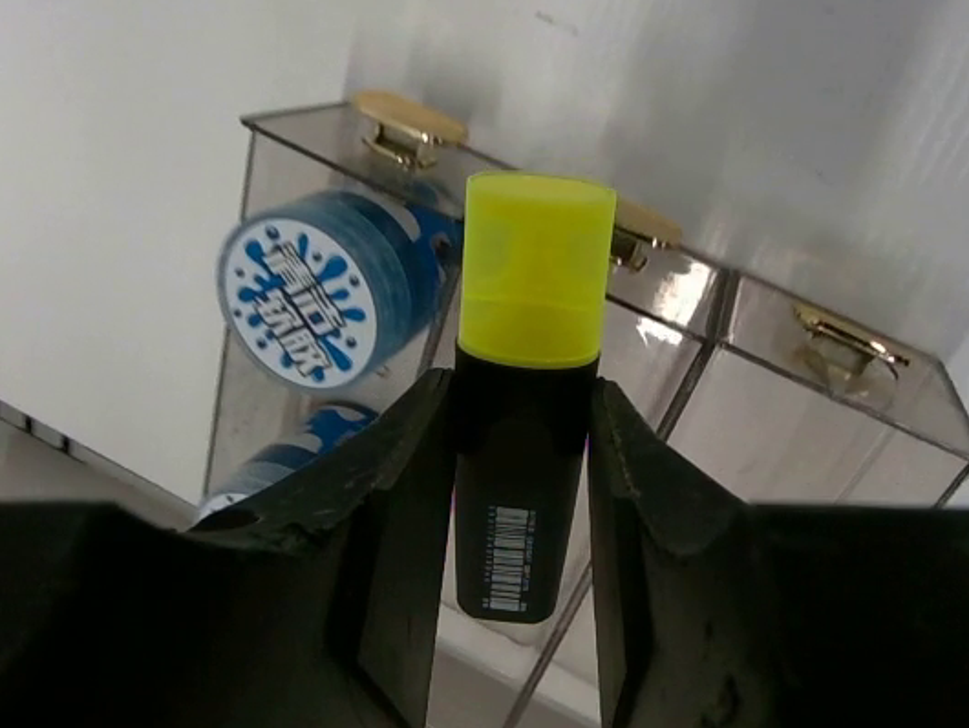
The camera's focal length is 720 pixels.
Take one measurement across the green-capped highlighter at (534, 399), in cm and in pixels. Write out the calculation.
Physical span ≈ 2.6 cm
Edges: (453, 390), (587, 405)
Span in pixels = √((587 - 453)² + (405 - 390)²) = 135 px
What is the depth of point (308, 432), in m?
0.308
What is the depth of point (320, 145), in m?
0.236
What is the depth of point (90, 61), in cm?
31.0
